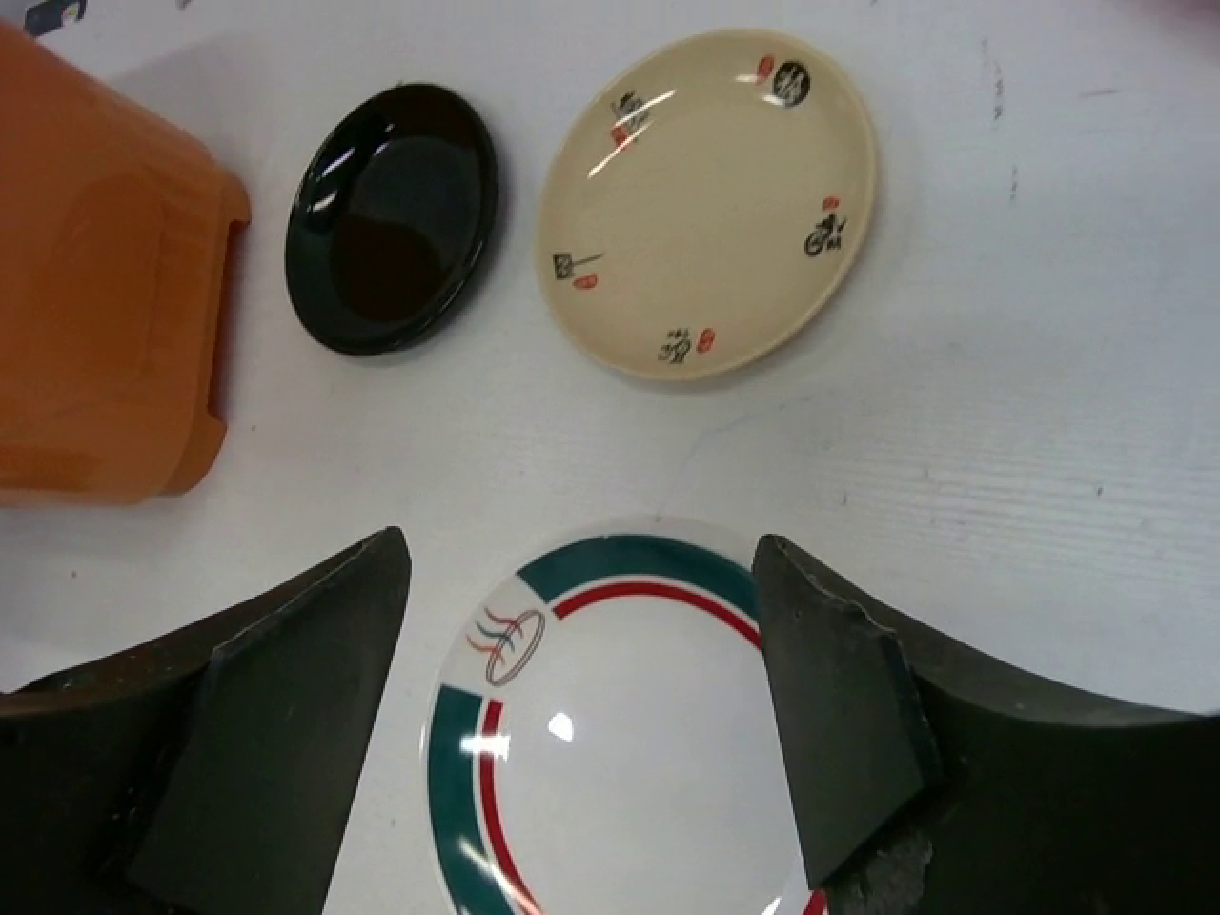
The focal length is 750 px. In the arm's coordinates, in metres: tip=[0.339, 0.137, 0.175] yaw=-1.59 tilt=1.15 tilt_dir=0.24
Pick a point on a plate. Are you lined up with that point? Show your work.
Plate: at (710, 195)
Going straight down, the gripper lands at: (796, 583)
Error right in the image ≈ -0.027 m
Error up in the image ≈ 0.165 m
Image right, in the arm's axes = (cos(yaw), sin(yaw)) = (cos(-1.59), sin(-1.59)) = (-0.019, -1.000)
Image up, in the arm's axes = (-sin(yaw), cos(yaw)) = (1.000, -0.019)
Move = error right × image right + error up × image up = -0.027 × (-0.019, -1.000) + 0.165 × (1.000, -0.019) = (0.166, 0.024) m
Goal = tip + move = (0.339, 0.137) + (0.166, 0.024) = (0.505, 0.161) m
Distance to move = √(0.166² + 0.024²) = 0.168 m
Lined up (within 0.02 m)? 0.168 ≥ 0.02, so no
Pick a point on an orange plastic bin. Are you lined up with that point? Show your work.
Orange plastic bin: at (121, 214)
Going straight down, the gripper lands at: (796, 583)
Error right in the image ≈ -0.336 m
Error up in the image ≈ 0.199 m
Image right, in the arm's axes = (cos(yaw), sin(yaw)) = (cos(-1.59), sin(-1.59)) = (-0.019, -1.000)
Image up, in the arm's axes = (-sin(yaw), cos(yaw)) = (1.000, -0.019)
Move = error right × image right + error up × image up = -0.336 × (-0.019, -1.000) + 0.199 × (1.000, -0.019) = (0.205, 0.332) m
Goal = tip + move = (0.339, 0.137) + (0.205, 0.332) = (0.544, 0.469) m
Distance to move = √(0.205² + 0.332²) = 0.390 m
Lined up (within 0.02 m)? 0.390 ≥ 0.02, so no
